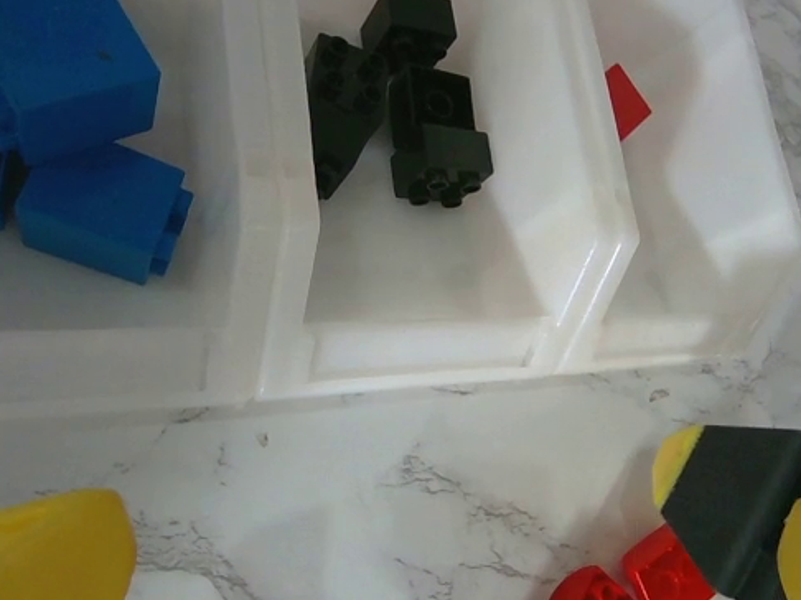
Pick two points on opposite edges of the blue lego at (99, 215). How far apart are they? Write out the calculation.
Actual size ~ 4.1 cm
Edges: (83, 265), (122, 147)
Size in pixels = sqrt((122 - 83)**2 + (265 - 147)**2) = 124 px
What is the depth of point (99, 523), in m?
0.088
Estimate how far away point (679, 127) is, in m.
0.342
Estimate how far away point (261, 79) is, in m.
0.182
